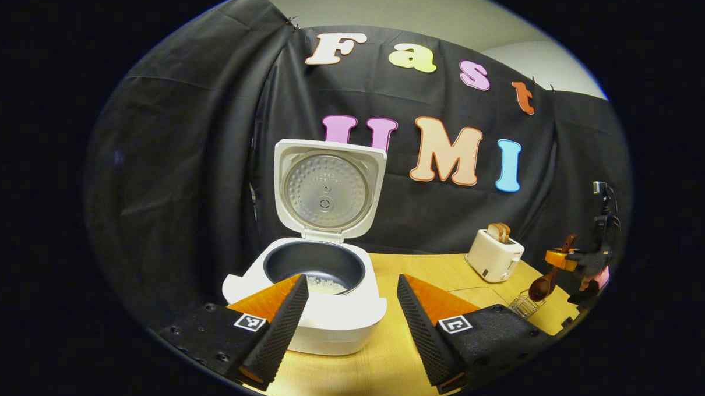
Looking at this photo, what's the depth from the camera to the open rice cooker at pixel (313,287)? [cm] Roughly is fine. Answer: 38
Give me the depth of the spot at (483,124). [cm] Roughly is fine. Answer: 63
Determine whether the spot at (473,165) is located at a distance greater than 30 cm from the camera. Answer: yes
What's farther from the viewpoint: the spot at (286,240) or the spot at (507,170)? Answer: spot at (507,170)
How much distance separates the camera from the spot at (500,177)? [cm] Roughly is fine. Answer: 67
